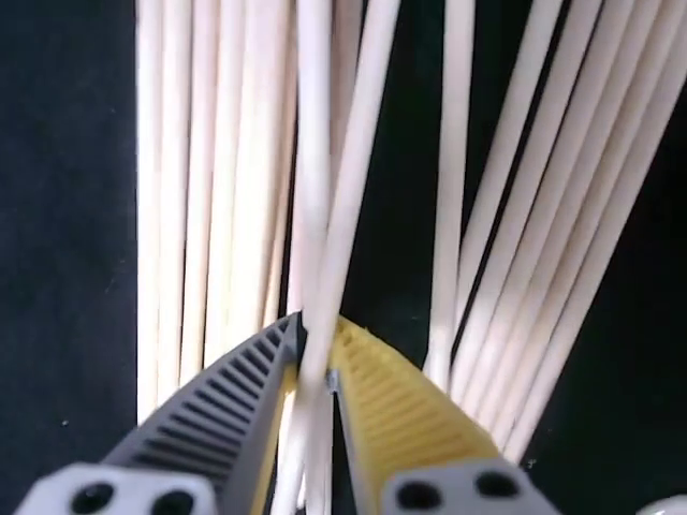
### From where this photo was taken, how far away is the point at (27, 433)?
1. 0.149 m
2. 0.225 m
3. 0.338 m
1.

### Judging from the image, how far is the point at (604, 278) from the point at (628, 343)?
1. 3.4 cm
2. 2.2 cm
2.

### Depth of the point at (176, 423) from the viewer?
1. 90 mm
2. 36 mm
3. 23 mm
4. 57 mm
1.

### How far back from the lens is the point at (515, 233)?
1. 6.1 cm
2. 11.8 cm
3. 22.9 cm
2.

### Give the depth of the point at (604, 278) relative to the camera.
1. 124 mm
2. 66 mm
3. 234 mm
1.

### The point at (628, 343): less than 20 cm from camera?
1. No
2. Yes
2.

